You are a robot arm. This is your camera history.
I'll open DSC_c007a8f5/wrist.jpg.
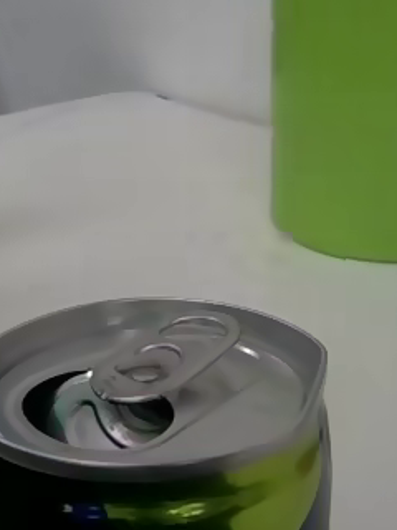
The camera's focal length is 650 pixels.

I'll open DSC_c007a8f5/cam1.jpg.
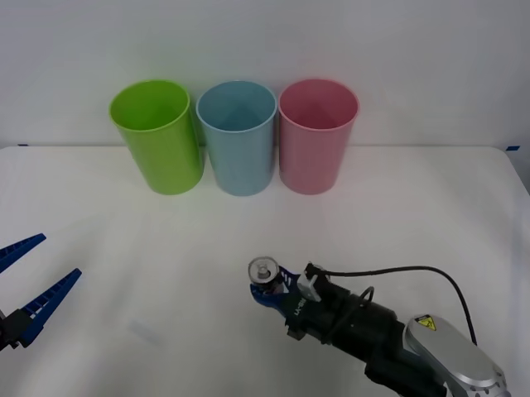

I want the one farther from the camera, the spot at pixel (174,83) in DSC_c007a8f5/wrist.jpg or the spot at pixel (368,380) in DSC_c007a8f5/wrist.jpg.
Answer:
the spot at pixel (174,83) in DSC_c007a8f5/wrist.jpg
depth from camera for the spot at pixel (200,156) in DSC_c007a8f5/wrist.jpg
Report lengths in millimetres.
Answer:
about 643 mm
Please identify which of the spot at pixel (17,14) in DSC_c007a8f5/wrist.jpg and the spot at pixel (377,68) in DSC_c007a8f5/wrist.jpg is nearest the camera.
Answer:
the spot at pixel (377,68) in DSC_c007a8f5/wrist.jpg
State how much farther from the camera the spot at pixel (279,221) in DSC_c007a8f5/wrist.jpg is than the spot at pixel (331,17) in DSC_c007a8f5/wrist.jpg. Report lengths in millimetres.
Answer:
about 91 mm
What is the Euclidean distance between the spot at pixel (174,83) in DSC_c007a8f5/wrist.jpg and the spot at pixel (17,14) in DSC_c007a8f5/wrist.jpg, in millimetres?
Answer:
about 483 mm
